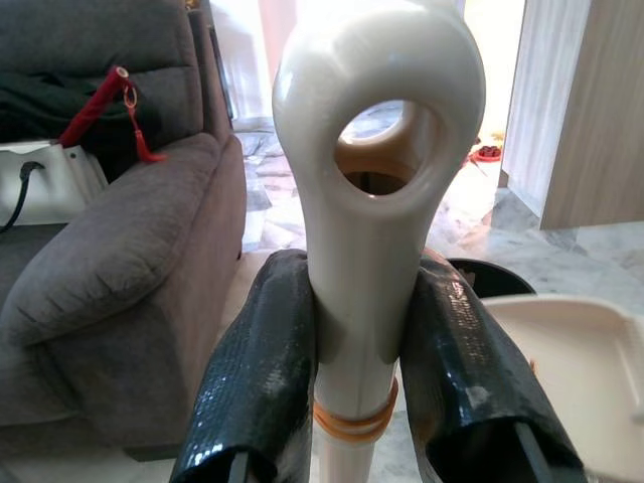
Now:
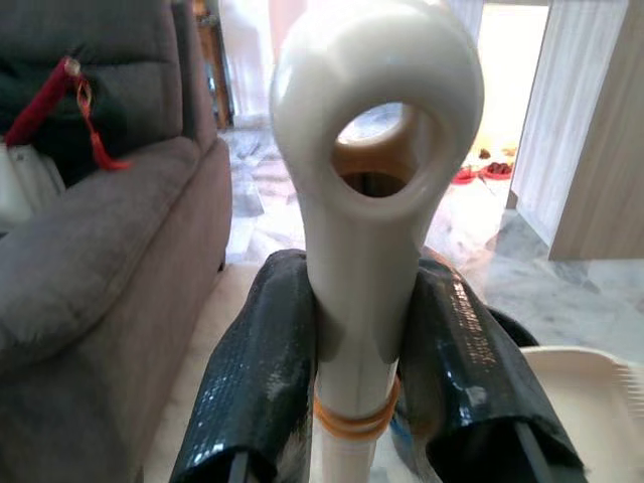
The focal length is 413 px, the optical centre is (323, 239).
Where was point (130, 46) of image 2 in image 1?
[157, 54]
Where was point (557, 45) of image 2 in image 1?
[535, 33]
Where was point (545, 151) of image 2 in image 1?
[531, 130]
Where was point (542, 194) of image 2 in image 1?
[530, 170]
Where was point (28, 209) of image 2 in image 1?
[82, 202]
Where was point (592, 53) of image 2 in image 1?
[565, 38]
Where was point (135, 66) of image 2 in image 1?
[162, 71]
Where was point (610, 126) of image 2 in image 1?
[586, 102]
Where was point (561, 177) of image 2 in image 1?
[546, 152]
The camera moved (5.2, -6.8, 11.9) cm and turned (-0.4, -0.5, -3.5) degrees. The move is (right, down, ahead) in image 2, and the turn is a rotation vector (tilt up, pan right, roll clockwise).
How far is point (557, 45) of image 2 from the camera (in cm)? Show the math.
Match in image 1: (535, 33)
Lens distortion: small
Without the rotation = (535, 33) rotated by (0.4, 0.5, 3.5) degrees = (553, 42)
Parallax in x = 553 − 557 = -4 px, too small to triangulate
Estimated depth ≈ 133.8 cm
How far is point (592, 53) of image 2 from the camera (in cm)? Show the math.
Match in image 1: (565, 38)
Lens distortion: small
Without the rotation = (565, 38) rotated by (0.4, 0.5, 3.5) degrees = (583, 49)
Parallax in x = 583 − 592 = -9 px, too small to triangulate
Estimated depth ≈ 116.9 cm
